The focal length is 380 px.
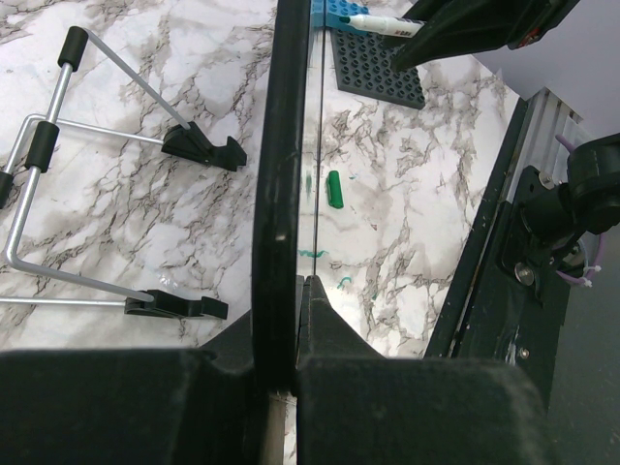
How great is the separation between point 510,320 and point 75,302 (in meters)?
0.434

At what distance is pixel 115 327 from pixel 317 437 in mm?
293

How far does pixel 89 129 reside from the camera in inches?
12.83

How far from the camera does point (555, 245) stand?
1.601ft

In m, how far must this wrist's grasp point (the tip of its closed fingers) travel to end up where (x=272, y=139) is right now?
0.086

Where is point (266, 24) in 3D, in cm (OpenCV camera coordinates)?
(-5.6, -26.0, 46.1)

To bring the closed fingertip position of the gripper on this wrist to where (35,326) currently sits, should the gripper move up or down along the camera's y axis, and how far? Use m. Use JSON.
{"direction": "down", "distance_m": 0.044}

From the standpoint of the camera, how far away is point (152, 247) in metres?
0.312

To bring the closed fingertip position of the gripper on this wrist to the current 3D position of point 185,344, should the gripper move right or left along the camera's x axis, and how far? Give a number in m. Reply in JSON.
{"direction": "left", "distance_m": 0.092}

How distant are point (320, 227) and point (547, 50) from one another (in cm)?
52.4

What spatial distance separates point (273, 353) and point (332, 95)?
16.98 inches

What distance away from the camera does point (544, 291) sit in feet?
1.545

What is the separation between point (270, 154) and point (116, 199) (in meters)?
0.290

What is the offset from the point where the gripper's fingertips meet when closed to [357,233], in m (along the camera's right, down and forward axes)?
(0.054, -0.022, 0.249)

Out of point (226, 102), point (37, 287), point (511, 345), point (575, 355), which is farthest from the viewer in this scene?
point (575, 355)

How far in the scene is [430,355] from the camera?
380mm

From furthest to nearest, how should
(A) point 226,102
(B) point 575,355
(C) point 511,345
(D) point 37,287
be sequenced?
(B) point 575,355, (C) point 511,345, (A) point 226,102, (D) point 37,287

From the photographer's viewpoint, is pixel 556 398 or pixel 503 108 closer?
pixel 556 398

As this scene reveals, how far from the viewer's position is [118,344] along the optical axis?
0.276 m

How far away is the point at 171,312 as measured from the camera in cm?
27.6

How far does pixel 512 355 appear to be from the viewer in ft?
1.364

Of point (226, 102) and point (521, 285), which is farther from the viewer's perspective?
point (521, 285)

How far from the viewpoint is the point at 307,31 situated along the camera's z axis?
8.1 centimetres

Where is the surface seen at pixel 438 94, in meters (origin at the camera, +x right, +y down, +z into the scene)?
(0.182, -0.207, 0.547)

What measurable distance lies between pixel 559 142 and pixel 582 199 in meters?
0.266

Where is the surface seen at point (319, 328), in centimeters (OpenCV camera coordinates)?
(0.2, 2.3, 9.3)

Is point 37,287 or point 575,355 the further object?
point 575,355
